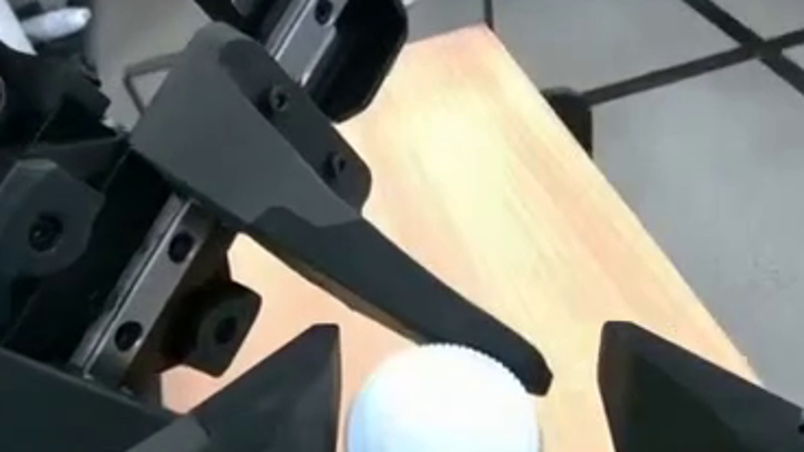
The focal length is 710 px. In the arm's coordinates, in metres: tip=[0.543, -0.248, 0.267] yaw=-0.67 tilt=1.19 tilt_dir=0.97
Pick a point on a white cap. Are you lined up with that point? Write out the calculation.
White cap: at (442, 444)
Going straight down, the gripper lands at: (468, 348)
Error right in the picture: about -0.004 m
Error up in the picture: about -0.017 m
Picture right, in the arm's axes = (cos(yaw), sin(yaw)) = (cos(-0.67), sin(-0.67)) = (0.784, -0.621)
Picture up, in the arm's axes = (-sin(yaw), cos(yaw)) = (0.621, 0.784)
Move = error right * picture right + error up * picture up = -0.004 * (0.784, -0.621) + (-0.017) * (0.621, 0.784) = (-0.014, -0.011) m
Target = tip + move = (0.543, -0.248) + (-0.014, -0.011) = (0.529, -0.259) m
Length of the move = sqrt((-0.014)^2 + (-0.011)^2) = 0.018 m
Lined up (within 0.02 m)? 0.018 < 0.02, so yes
